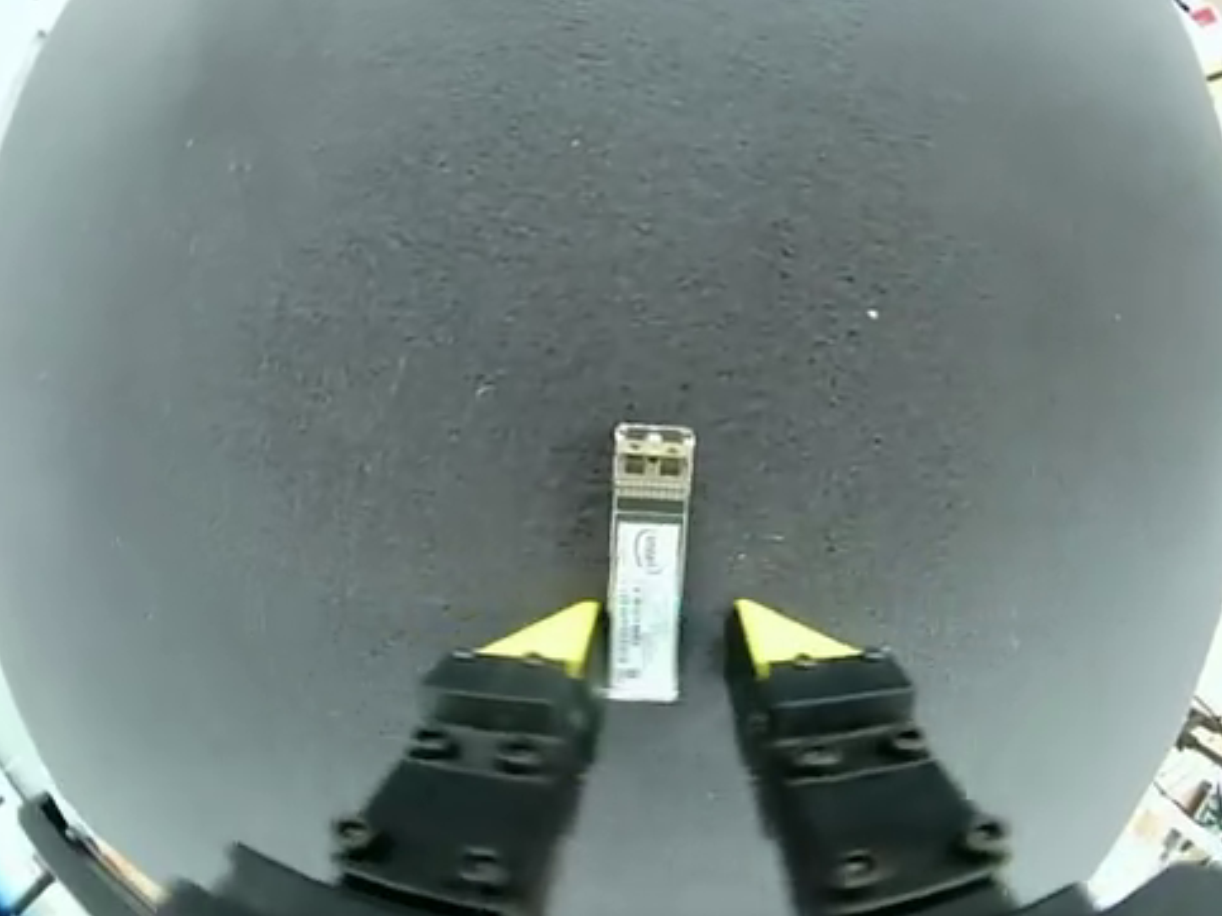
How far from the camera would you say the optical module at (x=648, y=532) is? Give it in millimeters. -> Approx. 96 millimeters.
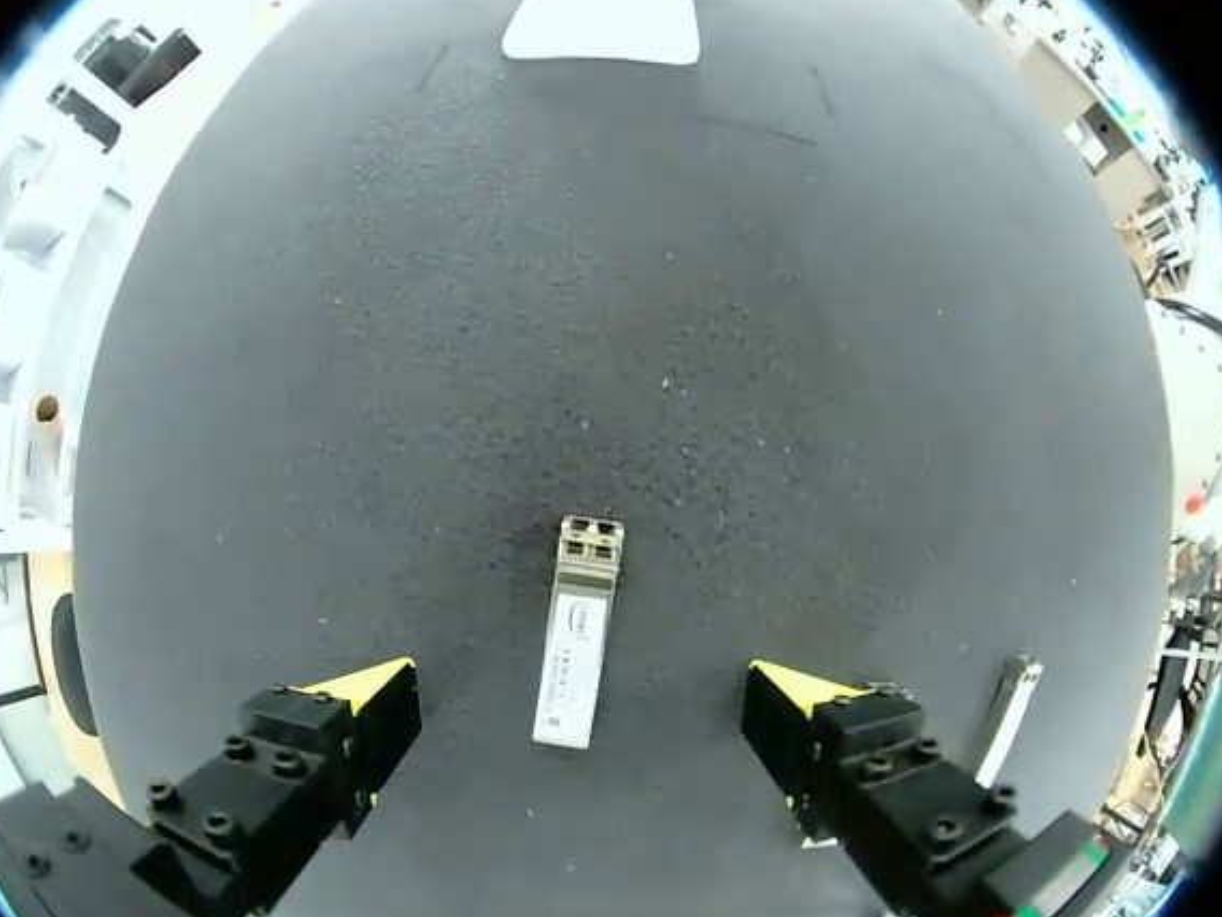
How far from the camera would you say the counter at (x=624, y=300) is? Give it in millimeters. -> Approx. 111 millimeters.
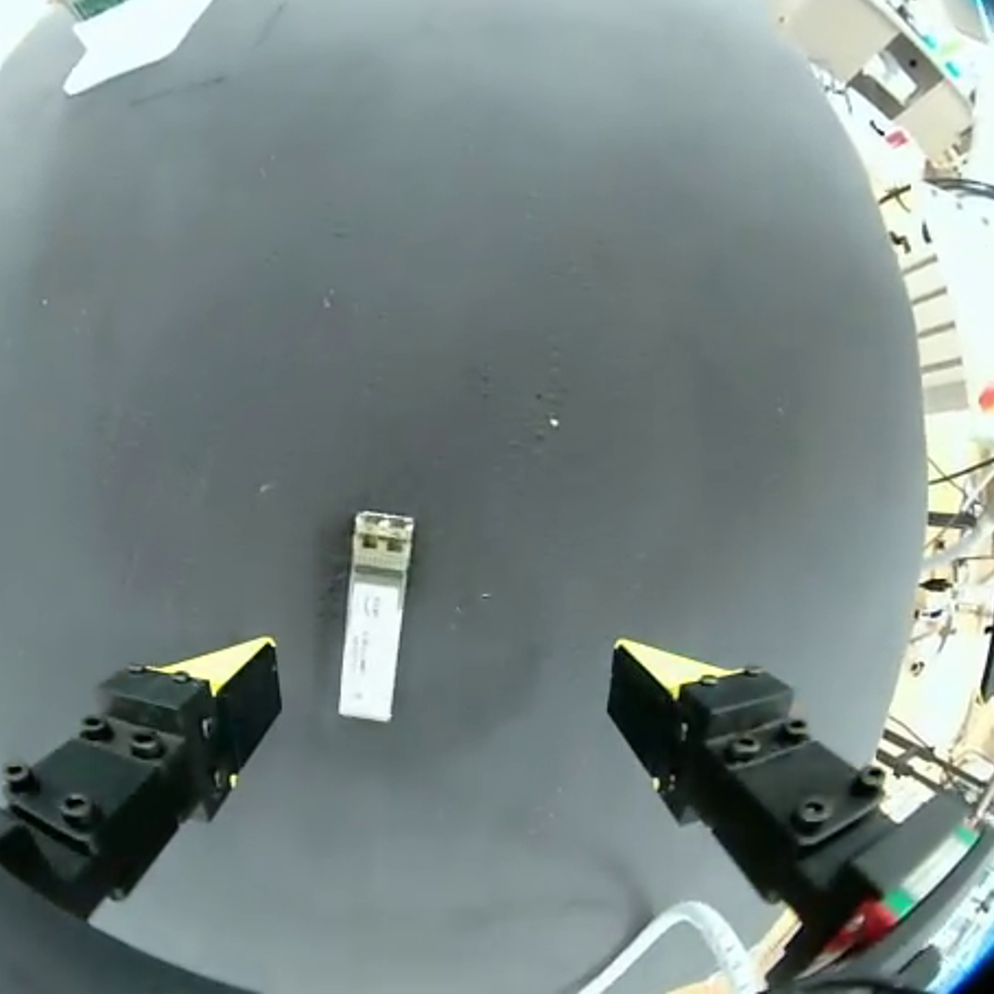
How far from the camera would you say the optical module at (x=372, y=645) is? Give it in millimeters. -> Approx. 114 millimeters.
